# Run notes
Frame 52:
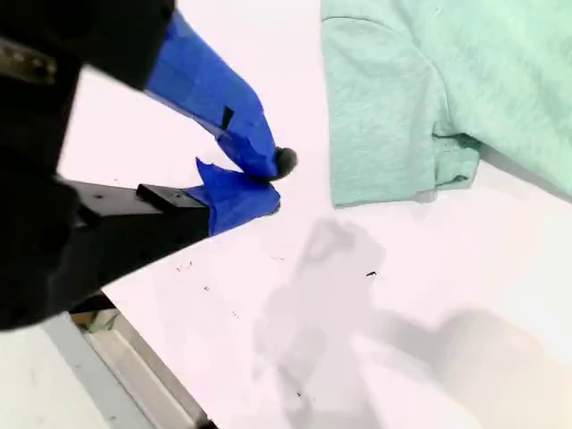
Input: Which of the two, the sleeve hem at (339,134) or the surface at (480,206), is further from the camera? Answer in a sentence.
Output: Between the sleeve hem at (339,134) and the surface at (480,206), the one lying at greater depth is the sleeve hem at (339,134).
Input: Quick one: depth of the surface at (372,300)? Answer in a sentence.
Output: Judging by eye, the surface at (372,300) is 0.156 metres from the camera.
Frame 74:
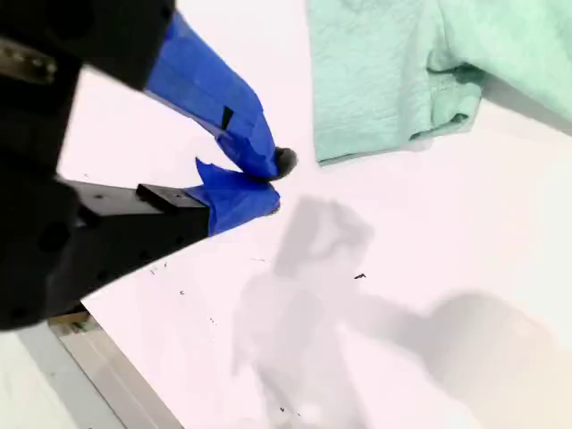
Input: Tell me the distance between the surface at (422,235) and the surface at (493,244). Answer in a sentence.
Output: The surface at (493,244) lies at a distance from the surface at (422,235) of about 0.023 metres.
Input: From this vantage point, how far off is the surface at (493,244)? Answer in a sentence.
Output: From the viewpoint of this photo, the surface at (493,244) is 0.113 metres away.
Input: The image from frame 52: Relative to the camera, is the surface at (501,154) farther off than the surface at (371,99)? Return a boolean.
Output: false
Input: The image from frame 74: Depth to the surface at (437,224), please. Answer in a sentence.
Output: The z-distance from the camera to the surface at (437,224) is 0.123 metres.
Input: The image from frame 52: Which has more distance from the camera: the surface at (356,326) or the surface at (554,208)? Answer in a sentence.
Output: Out of the surface at (554,208) and the surface at (356,326), the one further from the camera is the surface at (356,326).
